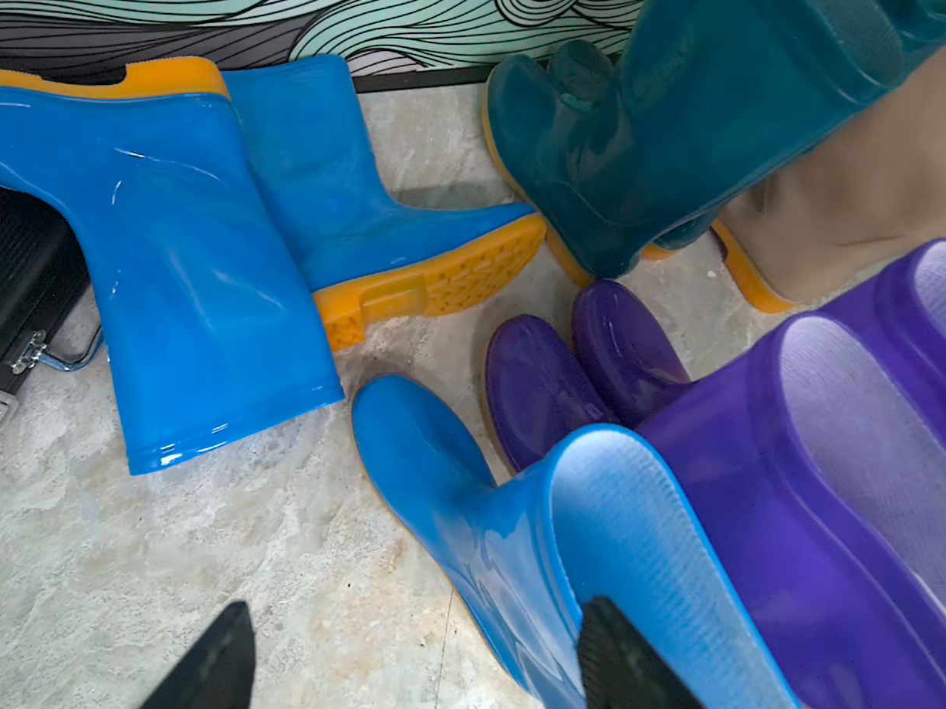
> Right or left — which way should the gripper go to back away from the blue boot at pixel (x=127, y=153)?
right
> Pick the dark teal boot at pixel (x=765, y=45) as your reference: is the blue boot at pixel (x=127, y=153) to the left or to the right in the frame?
left
> Considering only the image's vertical axis, to reach the dark teal boot at pixel (x=765, y=45), which way does the blue boot at pixel (x=127, y=153) need to move?
up
